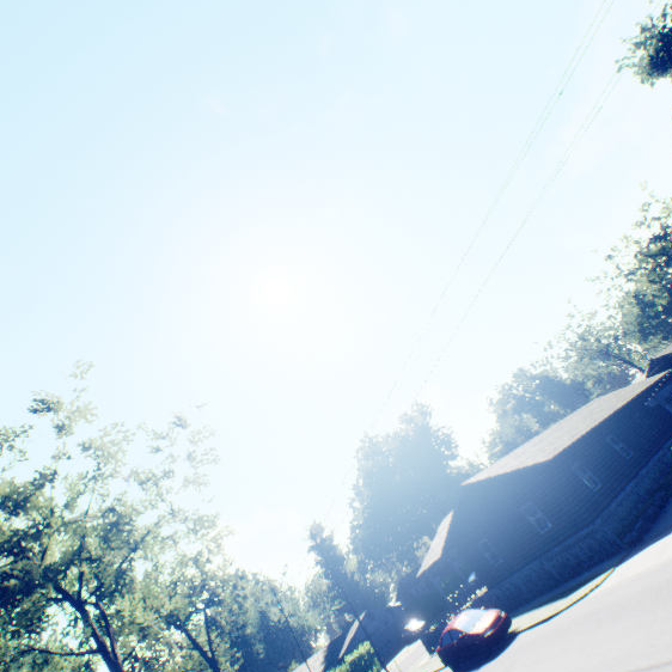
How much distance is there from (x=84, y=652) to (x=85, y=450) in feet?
34.7

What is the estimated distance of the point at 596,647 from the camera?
974 centimetres

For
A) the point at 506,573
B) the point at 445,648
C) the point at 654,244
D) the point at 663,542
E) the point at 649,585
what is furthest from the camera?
the point at 654,244

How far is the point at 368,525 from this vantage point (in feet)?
236

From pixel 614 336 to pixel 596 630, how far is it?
65.0 metres

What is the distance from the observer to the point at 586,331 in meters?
64.0

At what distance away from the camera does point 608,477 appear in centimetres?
2149

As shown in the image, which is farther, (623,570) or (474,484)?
(474,484)

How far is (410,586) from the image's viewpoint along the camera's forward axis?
62.4 metres

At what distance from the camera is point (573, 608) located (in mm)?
13741

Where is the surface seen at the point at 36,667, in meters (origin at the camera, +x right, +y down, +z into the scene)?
(-40.01, 44.57, 50.19)

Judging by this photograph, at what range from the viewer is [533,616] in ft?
52.9

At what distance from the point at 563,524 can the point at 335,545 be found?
2391 inches

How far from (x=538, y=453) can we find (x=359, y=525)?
57988 mm

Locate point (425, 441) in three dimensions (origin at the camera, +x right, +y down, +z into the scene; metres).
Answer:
(18.24, 21.84, 76.63)

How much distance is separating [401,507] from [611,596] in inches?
2613

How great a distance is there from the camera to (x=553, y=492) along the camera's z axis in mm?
20119

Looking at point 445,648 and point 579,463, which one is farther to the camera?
point 579,463

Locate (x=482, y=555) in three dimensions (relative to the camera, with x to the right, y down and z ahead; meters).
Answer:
(9.81, 14.74, 24.71)

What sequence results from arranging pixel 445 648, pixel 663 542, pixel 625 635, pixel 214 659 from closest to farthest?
pixel 625 635 → pixel 663 542 → pixel 445 648 → pixel 214 659

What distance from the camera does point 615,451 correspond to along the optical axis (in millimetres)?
23491

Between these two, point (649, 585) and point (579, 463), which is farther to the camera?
point (579, 463)

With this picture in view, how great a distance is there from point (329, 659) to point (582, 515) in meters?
47.5
